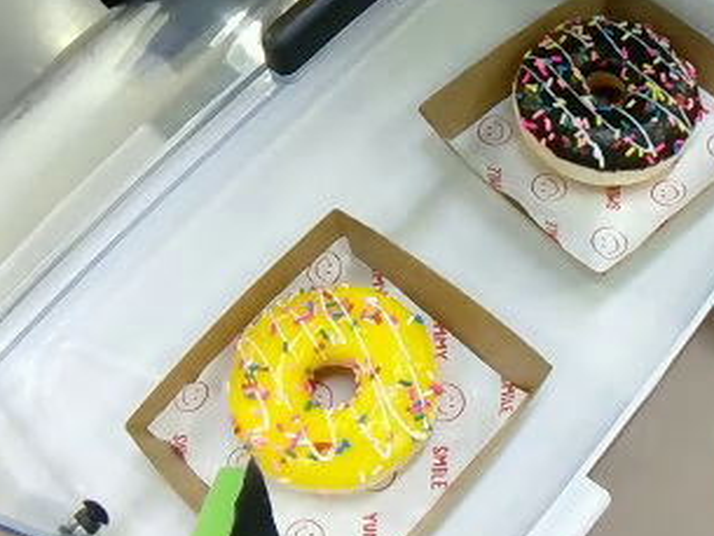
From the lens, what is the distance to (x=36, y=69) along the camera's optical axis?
1883mm

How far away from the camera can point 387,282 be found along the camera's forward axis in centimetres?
39.8

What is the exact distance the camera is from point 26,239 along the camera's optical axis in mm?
243

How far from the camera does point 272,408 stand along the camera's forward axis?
36.0cm

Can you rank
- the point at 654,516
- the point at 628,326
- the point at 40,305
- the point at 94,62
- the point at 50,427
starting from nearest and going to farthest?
the point at 40,305 → the point at 94,62 → the point at 654,516 → the point at 628,326 → the point at 50,427

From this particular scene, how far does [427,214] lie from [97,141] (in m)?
0.212

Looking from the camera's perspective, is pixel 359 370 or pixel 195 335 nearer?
pixel 359 370

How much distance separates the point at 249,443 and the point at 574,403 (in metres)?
0.143

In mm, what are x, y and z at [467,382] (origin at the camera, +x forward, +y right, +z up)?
(376, 48, -52)

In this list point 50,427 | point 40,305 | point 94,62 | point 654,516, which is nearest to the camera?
point 40,305

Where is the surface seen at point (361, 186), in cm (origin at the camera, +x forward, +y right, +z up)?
(44.1, 0.2, 4.2)

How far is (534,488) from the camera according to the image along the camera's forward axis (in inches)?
13.82

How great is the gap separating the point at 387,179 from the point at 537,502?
18.3cm

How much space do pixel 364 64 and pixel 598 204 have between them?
16.5 cm

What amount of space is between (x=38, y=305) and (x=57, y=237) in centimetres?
2.1

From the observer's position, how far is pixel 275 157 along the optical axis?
461mm

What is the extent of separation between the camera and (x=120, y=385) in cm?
41.8

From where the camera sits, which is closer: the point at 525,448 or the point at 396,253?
the point at 525,448

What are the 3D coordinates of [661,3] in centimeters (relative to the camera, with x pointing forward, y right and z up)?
(45.1, 17.4, 15.3)

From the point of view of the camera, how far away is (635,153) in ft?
1.266

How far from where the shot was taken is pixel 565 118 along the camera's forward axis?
39.3cm

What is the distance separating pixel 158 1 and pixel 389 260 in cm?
17.0

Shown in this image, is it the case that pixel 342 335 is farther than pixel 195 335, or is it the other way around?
pixel 195 335
